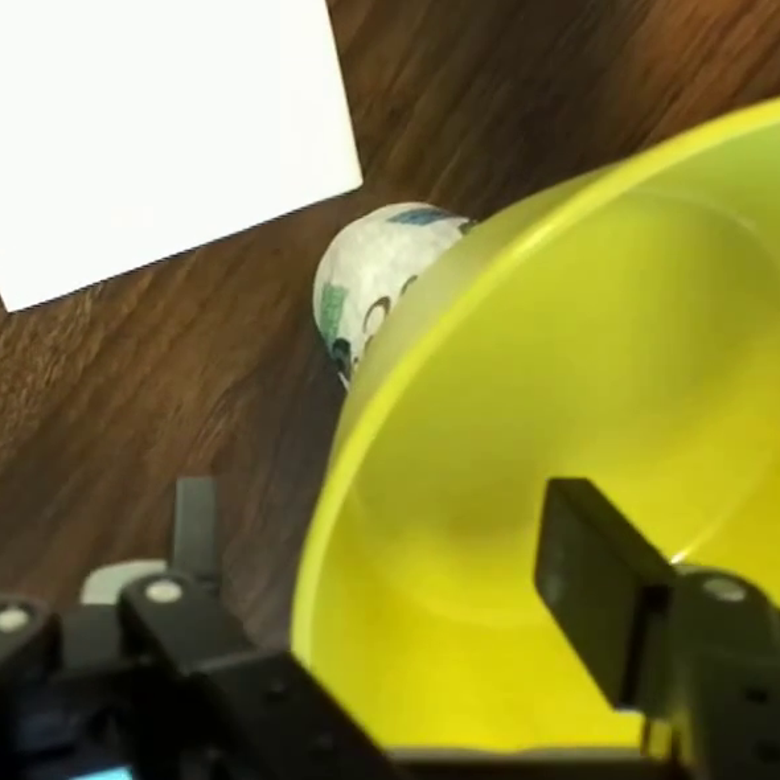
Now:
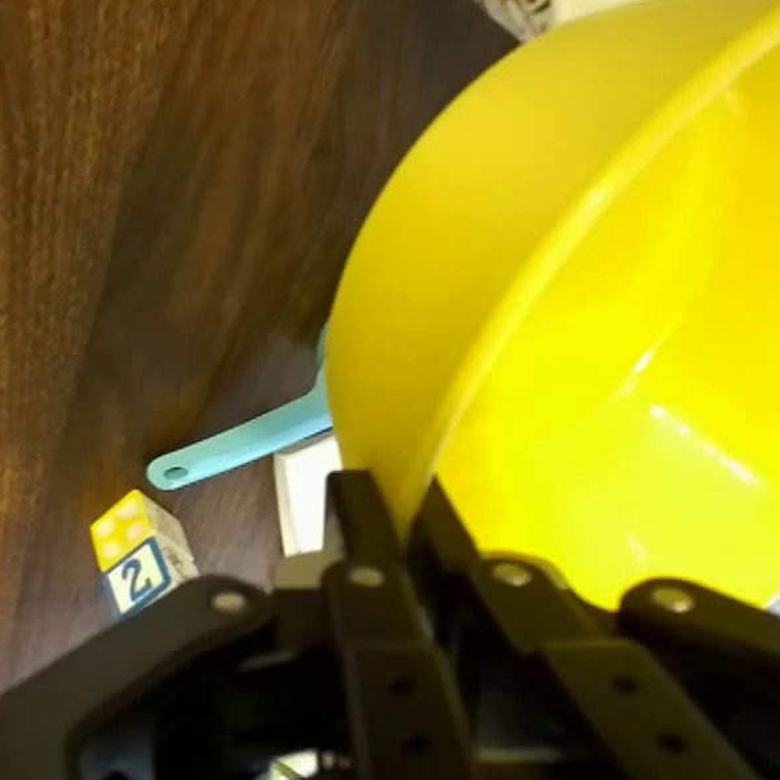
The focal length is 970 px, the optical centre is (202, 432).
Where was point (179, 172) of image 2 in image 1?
[41, 495]
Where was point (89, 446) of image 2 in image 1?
out of view
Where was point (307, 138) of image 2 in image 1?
[173, 498]
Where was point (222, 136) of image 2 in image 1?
[91, 475]
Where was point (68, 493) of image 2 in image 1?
out of view
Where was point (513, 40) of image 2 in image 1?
hidden
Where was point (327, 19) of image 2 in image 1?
[213, 402]
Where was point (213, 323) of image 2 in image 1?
hidden
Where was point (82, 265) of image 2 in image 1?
out of view
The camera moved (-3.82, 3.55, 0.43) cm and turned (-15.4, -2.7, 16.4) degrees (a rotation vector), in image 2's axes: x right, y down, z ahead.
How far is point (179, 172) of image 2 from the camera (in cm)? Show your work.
Match in image 1: (41, 495)
Lens distortion: small
Corrected for the turn = (41, 495) rotated by (15.4, 2.7, -16.4) degrees = (73, 273)
Parallax in x = 73 − 179 = -106 px
Pixels from centre = 73 − 202 = -129 px
Depth = (focal length × move right − pixels from centre × move ahead) / parallax = (970 × (-3.82) − (-129) × 0.43) / (-106) = (-3705.4 − (-55.47)) / (-106) = -3649.93 / (-106) = 34.4 cm
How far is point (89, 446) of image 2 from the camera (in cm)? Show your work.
Match in image 1: out of view, so can't triangulate
Depth by eye ≈ 40.8 cm
